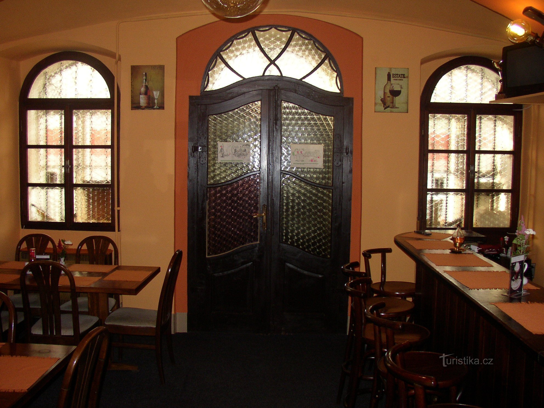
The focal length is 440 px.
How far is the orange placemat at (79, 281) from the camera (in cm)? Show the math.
Opposite edges: (59, 278), (100, 278)
Physical span ≈ 29.5 cm
Apparent span = 100 − 59 = 41 px
Depth = focal length × physical span / apparent span = 440 × 29.5 / 41 = 316.6 cm
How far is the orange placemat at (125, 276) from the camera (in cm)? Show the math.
Opposite edges: (104, 279), (151, 271)
Physical span ≈ 37.5 cm
Apparent span = √((151 − 104)² + (279 − 271)²) = 48 px
Depth = focal length × physical span / apparent span = 440 × 37.5 / 48 = 343.8 cm
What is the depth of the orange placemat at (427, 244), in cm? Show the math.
Opposite edges: (408, 243), (453, 244)
Physical span ≈ 34.4 cm
Apparent span = √((453 − 408)² + (244 − 243)²) = 45 px
Depth = focal length × physical span / apparent span = 440 × 34.4 / 45 = 336.4 cm
